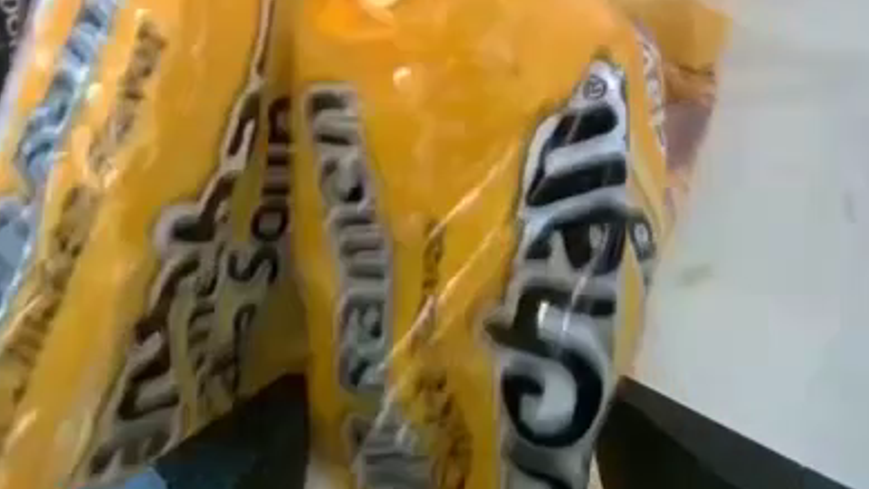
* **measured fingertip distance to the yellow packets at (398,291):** 3.4 cm
